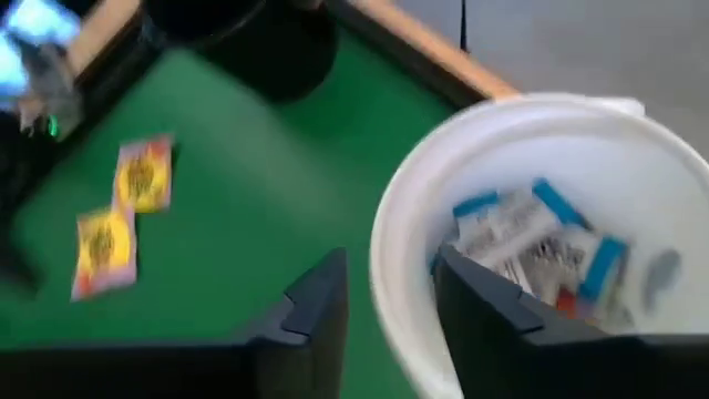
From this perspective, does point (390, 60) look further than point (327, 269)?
Yes

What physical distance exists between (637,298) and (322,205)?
22.8 centimetres

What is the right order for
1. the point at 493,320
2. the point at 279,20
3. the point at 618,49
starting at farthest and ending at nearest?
the point at 618,49 → the point at 279,20 → the point at 493,320

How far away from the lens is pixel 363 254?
0.296 m

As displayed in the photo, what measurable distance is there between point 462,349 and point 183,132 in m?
0.406

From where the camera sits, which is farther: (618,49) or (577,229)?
(618,49)

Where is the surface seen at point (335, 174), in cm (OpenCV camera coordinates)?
(-2.2, -2.3, 32.4)

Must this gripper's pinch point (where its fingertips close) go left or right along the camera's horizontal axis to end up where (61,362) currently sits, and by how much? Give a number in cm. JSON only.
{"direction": "left", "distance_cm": 3.9}

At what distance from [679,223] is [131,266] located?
44.0cm

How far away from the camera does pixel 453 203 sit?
0.229 meters

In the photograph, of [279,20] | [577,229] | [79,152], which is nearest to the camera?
[577,229]

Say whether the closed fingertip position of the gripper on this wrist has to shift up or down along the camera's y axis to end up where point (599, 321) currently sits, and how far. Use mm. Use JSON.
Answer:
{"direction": "down", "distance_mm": 54}

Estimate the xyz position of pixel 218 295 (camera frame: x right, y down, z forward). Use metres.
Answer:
(-0.130, 0.088, 0.333)

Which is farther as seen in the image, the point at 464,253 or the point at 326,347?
the point at 464,253

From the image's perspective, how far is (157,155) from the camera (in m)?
0.394

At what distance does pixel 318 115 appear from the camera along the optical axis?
34.7 cm

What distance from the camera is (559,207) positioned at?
0.209 metres

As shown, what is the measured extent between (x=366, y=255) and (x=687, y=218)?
7.86 inches

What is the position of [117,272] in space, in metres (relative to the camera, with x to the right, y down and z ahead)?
(-0.253, 0.075, 0.374)

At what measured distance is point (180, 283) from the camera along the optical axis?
35.1cm

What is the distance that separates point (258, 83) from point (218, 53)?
0.057 metres

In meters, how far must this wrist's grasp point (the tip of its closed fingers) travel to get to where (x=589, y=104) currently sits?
0.122

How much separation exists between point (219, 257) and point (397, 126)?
20.6 centimetres

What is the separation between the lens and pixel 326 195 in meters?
0.322

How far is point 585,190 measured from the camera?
20.6 centimetres

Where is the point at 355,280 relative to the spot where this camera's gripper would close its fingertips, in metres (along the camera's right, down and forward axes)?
(-0.014, 0.047, 0.184)

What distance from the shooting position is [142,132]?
42.7 cm
